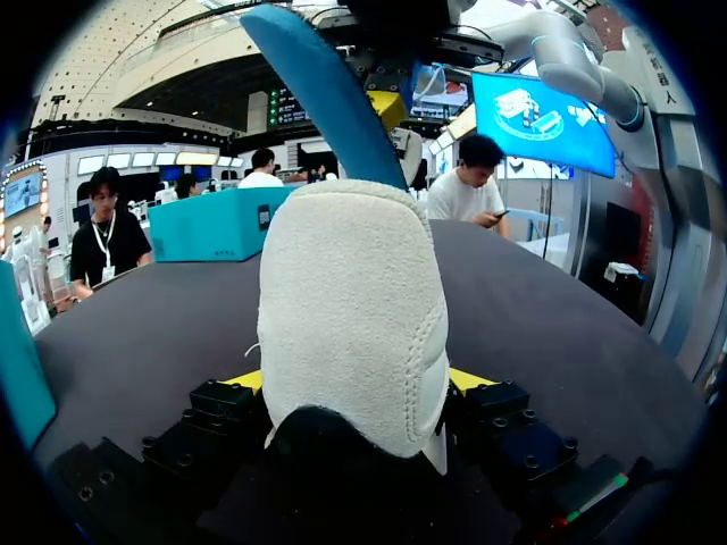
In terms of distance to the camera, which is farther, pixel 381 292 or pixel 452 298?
pixel 452 298

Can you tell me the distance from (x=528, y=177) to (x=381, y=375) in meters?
4.430

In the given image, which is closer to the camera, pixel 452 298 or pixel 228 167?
pixel 452 298

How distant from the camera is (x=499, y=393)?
65mm

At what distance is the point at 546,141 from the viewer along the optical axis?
3.302 ft

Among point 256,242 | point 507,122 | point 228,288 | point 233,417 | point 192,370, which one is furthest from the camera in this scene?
point 507,122

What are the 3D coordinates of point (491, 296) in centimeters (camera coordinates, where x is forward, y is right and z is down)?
(27.2, 16.5, 2.4)

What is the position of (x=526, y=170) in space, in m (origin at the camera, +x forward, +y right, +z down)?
(3.068, 2.805, -1.822)

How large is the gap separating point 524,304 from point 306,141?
754.2cm

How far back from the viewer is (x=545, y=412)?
10.4 centimetres

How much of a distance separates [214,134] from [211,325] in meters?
8.192

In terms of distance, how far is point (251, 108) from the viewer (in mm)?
5487

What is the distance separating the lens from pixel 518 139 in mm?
1117

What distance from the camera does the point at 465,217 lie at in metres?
1.231

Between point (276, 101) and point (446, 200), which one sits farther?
point (276, 101)

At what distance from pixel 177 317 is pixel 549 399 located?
0.365m

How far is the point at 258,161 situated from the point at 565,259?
248.8 centimetres

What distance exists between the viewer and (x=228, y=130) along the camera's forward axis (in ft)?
18.886

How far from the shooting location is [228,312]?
237mm

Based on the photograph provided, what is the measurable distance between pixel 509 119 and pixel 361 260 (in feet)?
5.810

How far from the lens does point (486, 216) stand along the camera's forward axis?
1.104 m

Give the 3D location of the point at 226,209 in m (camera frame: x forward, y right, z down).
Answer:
(0.381, -0.248, -0.127)

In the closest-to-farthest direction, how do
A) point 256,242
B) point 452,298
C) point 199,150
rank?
point 452,298 < point 256,242 < point 199,150
